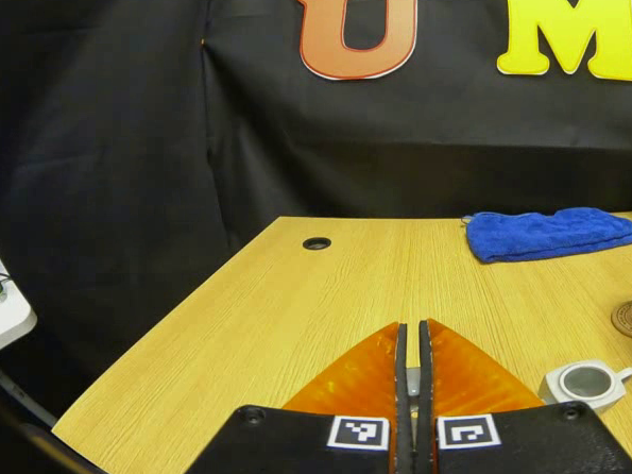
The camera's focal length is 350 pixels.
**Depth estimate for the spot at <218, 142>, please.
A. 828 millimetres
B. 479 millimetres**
A

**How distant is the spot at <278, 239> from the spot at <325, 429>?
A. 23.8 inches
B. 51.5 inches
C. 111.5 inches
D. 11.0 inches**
A

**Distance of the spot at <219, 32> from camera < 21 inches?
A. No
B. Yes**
A

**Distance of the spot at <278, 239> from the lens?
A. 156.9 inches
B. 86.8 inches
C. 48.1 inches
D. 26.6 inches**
D

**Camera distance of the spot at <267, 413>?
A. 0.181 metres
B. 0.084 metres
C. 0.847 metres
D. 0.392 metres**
B

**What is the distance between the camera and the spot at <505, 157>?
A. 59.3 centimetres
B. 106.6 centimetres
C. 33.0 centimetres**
A

